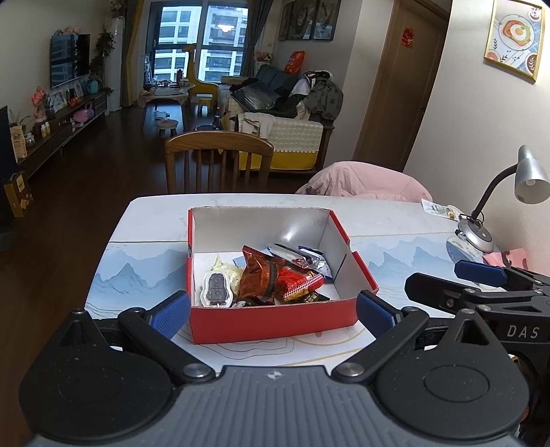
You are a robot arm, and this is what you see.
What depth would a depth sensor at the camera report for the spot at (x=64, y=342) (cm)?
The estimated depth of the spot at (x=64, y=342) from the camera is 5.9cm.
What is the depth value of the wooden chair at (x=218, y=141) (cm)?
The camera sees the wooden chair at (x=218, y=141) at a depth of 101.2cm.
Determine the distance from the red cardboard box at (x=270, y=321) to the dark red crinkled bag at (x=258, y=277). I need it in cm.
Going straight from the red cardboard box at (x=270, y=321) to the dark red crinkled bag at (x=258, y=277) covers 8.0cm.
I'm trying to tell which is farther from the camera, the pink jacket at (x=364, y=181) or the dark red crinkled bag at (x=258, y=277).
When the pink jacket at (x=364, y=181) and the dark red crinkled bag at (x=258, y=277) are compared by camera distance, the farther is the pink jacket.
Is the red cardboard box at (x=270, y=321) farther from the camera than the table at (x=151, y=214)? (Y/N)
N
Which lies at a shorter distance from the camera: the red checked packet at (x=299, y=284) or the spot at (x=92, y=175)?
Comparing the red checked packet at (x=299, y=284) with the spot at (x=92, y=175), the nearer to the camera is the red checked packet at (x=299, y=284).
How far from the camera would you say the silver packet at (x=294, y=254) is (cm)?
From where the picture was taken, the silver packet at (x=294, y=254) is about 46.8cm away.
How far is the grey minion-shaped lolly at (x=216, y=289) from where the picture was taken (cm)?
The distance between the camera and the grey minion-shaped lolly at (x=216, y=289) comes out to 40.1cm.
